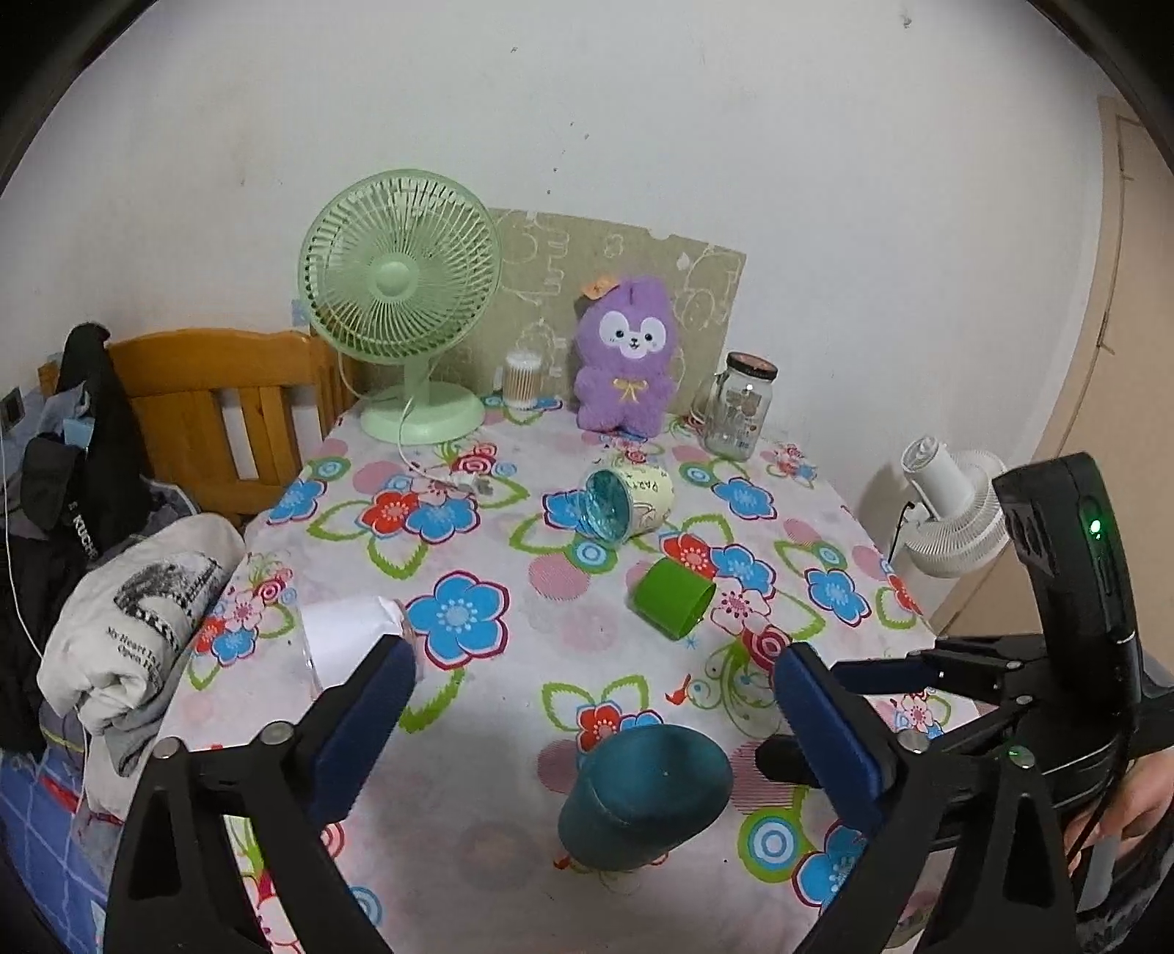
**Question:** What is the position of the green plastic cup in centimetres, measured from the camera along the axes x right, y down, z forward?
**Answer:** 6.0, 6.3, 33.1

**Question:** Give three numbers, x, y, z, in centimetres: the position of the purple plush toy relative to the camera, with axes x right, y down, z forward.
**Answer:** 4.6, -22.9, 56.6

